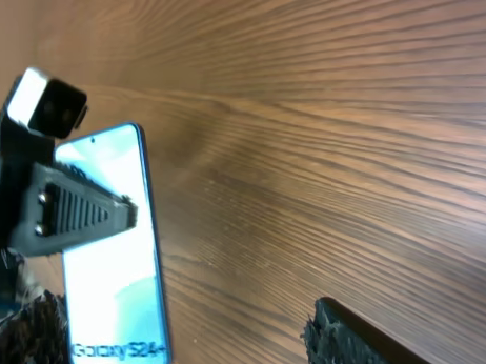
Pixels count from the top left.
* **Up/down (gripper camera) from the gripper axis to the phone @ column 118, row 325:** down
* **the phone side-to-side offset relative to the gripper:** 2in left
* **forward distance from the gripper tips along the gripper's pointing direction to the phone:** 3in
